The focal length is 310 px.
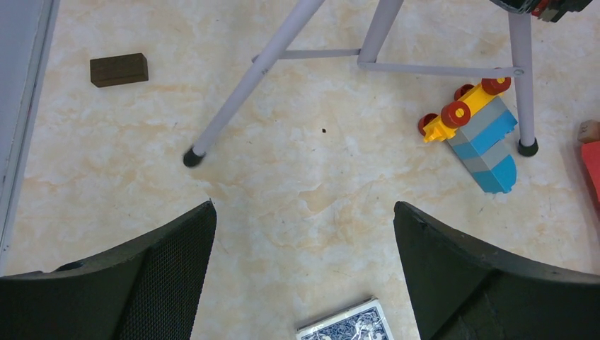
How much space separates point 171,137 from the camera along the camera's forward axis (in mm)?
351

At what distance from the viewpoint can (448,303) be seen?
9.3 cm

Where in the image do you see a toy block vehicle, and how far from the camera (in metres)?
(477, 131), 0.327 metres

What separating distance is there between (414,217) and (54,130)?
15.90 inches

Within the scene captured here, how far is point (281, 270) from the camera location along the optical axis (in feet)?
1.064

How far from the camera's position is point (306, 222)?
337mm

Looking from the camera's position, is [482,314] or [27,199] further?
[27,199]

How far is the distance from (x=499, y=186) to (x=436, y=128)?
94 millimetres

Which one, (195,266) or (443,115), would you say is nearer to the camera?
(195,266)

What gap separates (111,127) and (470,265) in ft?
1.270

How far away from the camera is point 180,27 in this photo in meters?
0.384

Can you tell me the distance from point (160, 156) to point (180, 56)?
0.129 meters

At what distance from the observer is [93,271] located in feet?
0.220

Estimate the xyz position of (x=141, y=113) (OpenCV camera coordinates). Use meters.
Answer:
(-0.192, -0.066, 0.356)

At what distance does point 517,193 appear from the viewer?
1.172 ft

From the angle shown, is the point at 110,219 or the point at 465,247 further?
the point at 110,219

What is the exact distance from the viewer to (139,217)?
329 millimetres

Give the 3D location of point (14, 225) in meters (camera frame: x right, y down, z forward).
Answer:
(-0.308, 0.059, 0.320)
